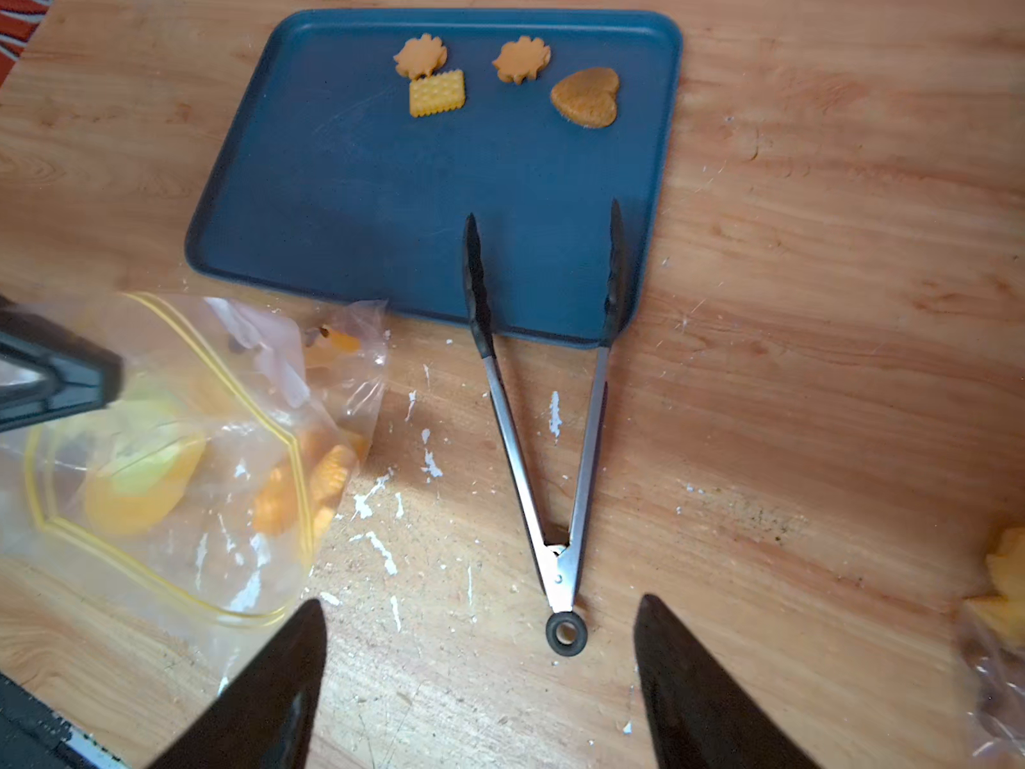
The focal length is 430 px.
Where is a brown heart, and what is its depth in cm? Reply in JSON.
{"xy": [587, 98], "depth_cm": 32.9}
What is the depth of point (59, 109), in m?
0.48
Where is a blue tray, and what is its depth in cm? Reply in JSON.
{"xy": [379, 200], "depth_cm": 35.9}
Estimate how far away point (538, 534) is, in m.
0.26
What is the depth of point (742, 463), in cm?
26.2
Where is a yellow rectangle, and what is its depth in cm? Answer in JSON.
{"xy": [437, 92], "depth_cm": 36.4}
